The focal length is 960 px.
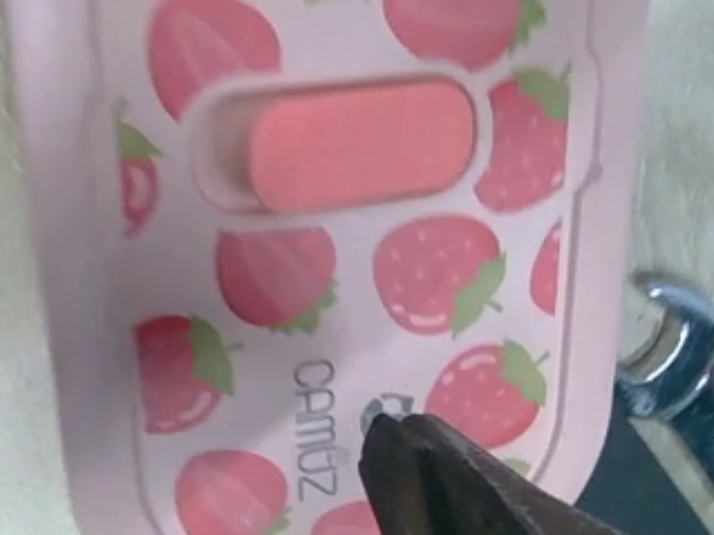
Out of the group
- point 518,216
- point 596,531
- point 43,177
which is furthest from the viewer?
point 518,216

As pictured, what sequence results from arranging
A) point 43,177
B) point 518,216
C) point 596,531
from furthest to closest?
1. point 518,216
2. point 43,177
3. point 596,531

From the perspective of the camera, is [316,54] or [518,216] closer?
[316,54]

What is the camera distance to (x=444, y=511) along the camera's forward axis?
5.18 inches

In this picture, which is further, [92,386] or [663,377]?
[663,377]

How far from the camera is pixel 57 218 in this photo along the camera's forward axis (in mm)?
141

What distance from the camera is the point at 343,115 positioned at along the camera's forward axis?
0.150 m

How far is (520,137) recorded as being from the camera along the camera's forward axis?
0.537 feet

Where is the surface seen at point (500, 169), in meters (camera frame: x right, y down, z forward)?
(0.023, -0.016, 0.164)

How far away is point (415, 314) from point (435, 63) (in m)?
0.042

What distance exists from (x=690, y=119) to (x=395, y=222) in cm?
10.8

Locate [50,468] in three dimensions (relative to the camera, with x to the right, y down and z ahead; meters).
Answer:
(-0.068, 0.045, 0.207)

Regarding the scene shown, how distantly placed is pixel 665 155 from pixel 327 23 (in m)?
0.119

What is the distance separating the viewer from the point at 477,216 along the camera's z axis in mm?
166

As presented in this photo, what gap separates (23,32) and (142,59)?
0.057 ft

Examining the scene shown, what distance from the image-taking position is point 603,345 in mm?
184

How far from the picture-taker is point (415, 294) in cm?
16.6

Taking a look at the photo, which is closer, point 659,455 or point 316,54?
point 316,54

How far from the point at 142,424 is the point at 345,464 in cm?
3.8

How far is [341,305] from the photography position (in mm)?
162

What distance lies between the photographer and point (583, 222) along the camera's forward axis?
0.569ft

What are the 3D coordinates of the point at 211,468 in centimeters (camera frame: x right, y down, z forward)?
(-2.5, 3.5, 16.4)

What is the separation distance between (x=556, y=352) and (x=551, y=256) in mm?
19
